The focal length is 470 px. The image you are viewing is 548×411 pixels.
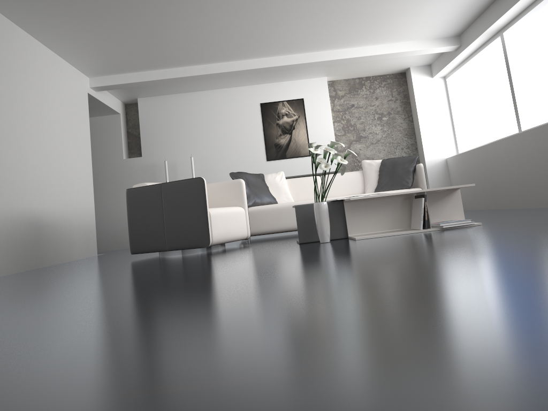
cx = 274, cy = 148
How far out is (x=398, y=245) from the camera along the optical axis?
2.67 metres

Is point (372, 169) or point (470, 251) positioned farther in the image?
point (372, 169)

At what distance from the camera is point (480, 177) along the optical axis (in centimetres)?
666

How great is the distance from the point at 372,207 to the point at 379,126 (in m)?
4.62

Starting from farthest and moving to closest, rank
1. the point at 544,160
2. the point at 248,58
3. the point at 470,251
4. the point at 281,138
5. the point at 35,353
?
the point at 281,138 → the point at 248,58 → the point at 544,160 → the point at 470,251 → the point at 35,353

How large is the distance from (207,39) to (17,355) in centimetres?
514

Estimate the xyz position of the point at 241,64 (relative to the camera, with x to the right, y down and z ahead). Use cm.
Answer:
(-46, -121, 676)

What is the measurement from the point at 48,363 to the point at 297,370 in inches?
21.8

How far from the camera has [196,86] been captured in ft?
25.5

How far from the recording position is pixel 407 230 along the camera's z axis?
371 centimetres

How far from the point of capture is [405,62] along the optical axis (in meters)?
7.78

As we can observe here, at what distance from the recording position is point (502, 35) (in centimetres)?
602

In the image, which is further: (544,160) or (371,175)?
(371,175)

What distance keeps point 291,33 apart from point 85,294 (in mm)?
4550

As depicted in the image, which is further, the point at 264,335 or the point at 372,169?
the point at 372,169

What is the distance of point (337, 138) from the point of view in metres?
8.22

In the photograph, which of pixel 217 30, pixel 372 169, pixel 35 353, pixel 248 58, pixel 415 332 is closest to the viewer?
pixel 415 332

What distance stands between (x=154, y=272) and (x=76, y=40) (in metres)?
3.68

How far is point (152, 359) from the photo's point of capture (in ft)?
2.96

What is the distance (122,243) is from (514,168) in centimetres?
590

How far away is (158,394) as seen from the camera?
2.33 ft

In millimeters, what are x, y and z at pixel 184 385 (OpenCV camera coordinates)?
(-139, 369, 736)

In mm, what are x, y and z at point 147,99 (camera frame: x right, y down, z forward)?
(-2165, -850, 8062)
